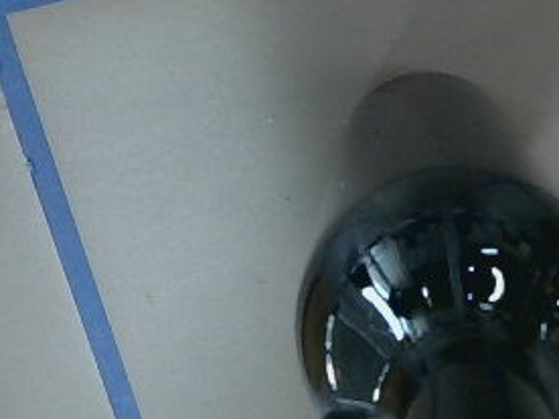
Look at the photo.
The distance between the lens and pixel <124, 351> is 38.9 cm.
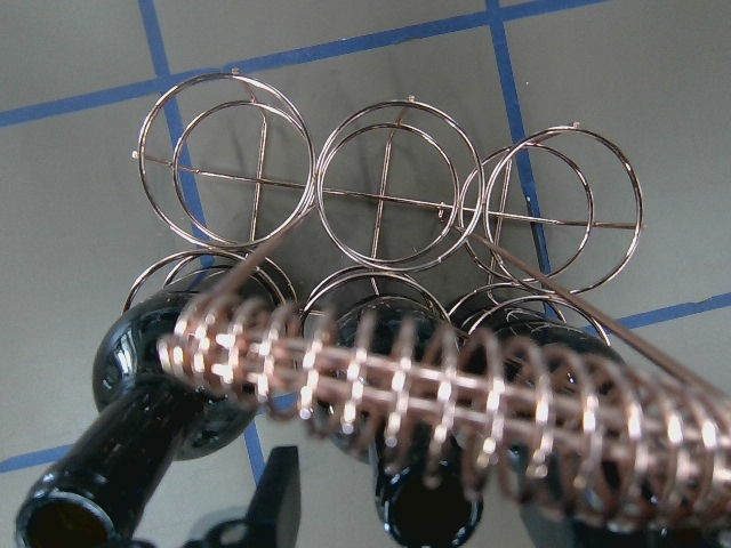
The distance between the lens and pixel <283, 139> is 37.1 cm.
